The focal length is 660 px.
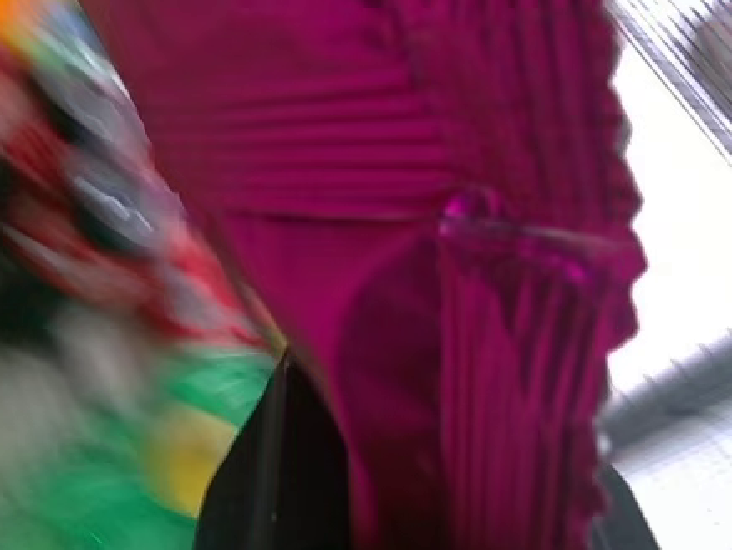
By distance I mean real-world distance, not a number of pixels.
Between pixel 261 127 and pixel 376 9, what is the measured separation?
1.7cm

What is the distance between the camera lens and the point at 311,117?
0.215ft

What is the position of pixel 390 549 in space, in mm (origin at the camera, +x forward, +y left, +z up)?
(64, -2, -27)

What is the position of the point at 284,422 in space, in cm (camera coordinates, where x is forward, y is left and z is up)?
(6.6, 0.8, -1.5)

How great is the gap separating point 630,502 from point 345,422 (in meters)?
0.029

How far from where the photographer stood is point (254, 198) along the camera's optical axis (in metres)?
0.071

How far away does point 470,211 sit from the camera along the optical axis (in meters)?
0.061

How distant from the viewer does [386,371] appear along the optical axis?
0.064m

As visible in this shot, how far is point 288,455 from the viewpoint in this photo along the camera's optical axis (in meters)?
0.063

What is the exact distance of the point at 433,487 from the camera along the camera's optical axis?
0.205 feet

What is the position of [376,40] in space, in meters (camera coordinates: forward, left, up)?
(0.062, -0.001, 0.022)

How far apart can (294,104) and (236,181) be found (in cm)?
1.1

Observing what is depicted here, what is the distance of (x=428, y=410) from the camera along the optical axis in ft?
0.205

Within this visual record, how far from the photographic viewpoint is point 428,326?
0.202 feet

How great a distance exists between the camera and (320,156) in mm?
66
